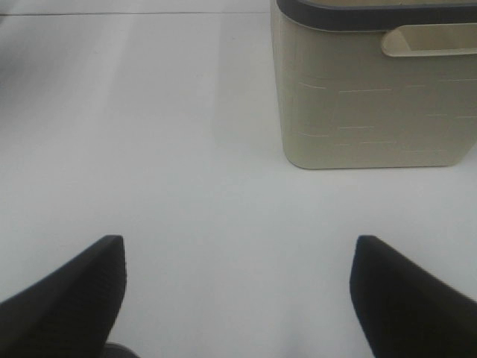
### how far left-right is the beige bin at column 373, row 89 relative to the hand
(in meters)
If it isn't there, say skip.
right 0.114 m

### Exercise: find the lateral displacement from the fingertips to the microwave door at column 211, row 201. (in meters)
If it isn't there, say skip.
skip

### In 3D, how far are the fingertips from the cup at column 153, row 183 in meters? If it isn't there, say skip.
skip

